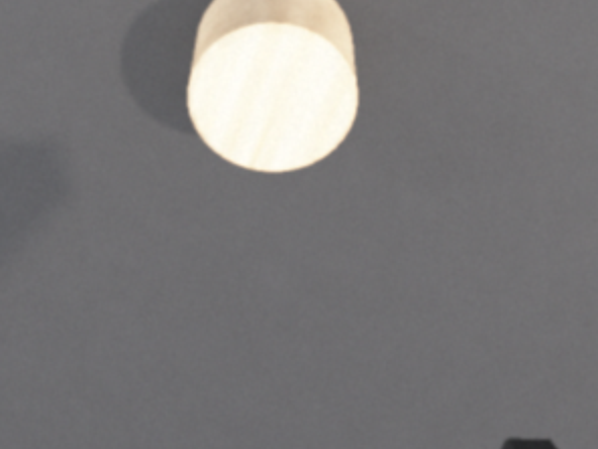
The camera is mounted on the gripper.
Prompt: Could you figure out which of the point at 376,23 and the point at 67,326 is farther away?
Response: The point at 67,326.

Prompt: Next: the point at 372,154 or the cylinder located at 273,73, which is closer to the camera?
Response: The cylinder located at 273,73.

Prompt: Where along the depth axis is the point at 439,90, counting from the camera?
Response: 20.4 cm.

